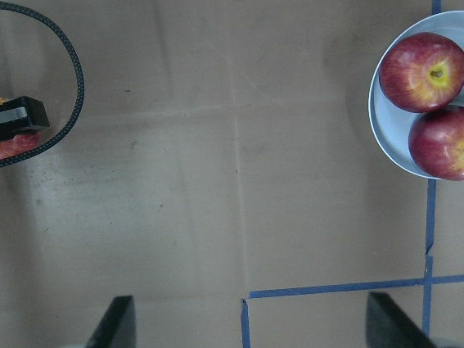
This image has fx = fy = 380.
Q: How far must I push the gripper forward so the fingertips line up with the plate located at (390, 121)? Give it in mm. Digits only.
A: 287
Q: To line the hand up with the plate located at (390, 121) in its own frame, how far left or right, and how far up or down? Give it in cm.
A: right: 18.3 and up: 7.8
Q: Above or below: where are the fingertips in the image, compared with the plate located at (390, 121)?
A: below
